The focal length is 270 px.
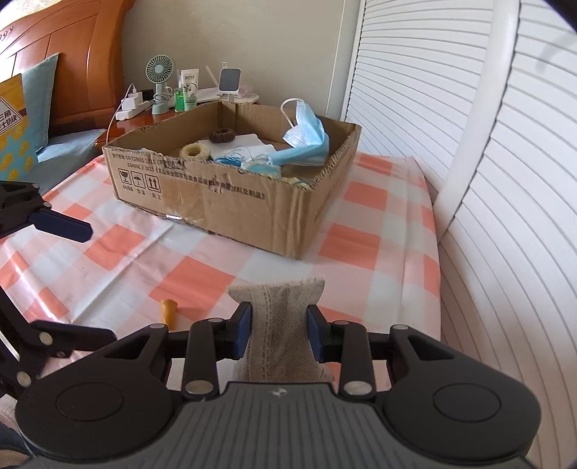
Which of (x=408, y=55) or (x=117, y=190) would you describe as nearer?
(x=117, y=190)

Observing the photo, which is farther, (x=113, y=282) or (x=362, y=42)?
(x=362, y=42)

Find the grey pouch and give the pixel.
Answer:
(280, 325)

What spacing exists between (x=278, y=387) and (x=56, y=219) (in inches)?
7.93

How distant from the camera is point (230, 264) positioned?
23.9 cm

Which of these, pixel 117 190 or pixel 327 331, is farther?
pixel 117 190

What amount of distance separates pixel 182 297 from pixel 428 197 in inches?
14.45

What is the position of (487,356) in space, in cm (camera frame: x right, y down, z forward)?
(24.4, 12.8, 22.5)

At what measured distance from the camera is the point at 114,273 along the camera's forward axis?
0.709 ft

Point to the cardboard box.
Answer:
(234,195)

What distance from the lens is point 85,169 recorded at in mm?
356

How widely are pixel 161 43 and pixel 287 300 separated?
1.113 m

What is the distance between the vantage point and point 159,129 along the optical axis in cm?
32.4

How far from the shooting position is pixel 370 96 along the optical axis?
689 millimetres

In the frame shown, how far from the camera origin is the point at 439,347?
69 millimetres

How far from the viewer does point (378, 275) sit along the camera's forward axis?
0.236 metres

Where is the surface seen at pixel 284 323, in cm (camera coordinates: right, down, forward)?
(0.3, 4.1, 14.1)

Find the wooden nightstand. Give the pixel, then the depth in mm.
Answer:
(127, 122), 710 mm

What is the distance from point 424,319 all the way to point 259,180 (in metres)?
0.180

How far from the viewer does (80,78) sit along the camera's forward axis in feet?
2.014
